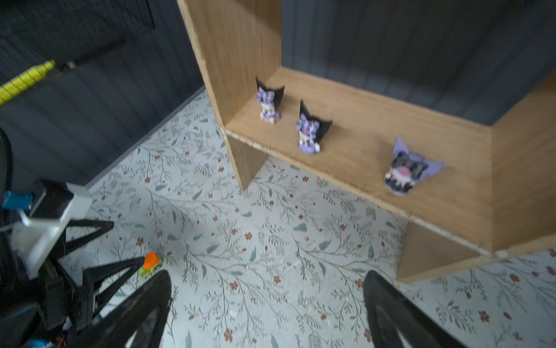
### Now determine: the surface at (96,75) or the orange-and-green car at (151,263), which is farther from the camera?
The surface at (96,75)

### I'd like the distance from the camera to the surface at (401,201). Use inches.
Around 9.6 inches

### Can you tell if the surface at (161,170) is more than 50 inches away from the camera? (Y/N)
N

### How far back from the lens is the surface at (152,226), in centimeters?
Around 47.4 centimeters

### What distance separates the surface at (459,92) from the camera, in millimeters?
Around 441 millimeters

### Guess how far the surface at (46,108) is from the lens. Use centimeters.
Around 47.5 centimeters

